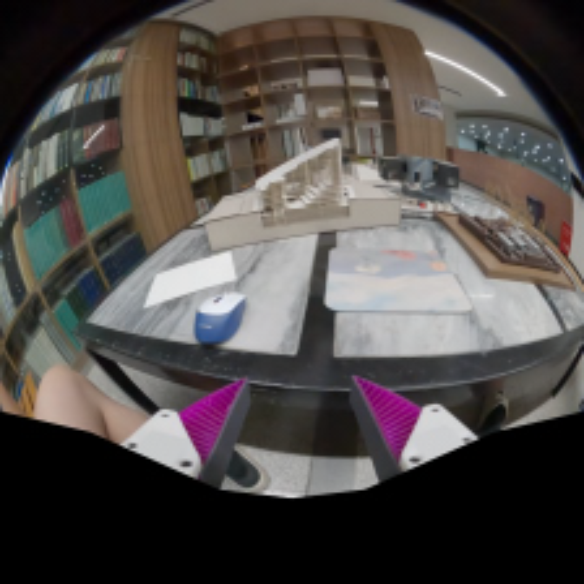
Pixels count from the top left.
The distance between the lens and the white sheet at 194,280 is 46.3 cm.
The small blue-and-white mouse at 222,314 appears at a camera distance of 31.2 cm.
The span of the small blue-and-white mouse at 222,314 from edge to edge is 6.5 cm.
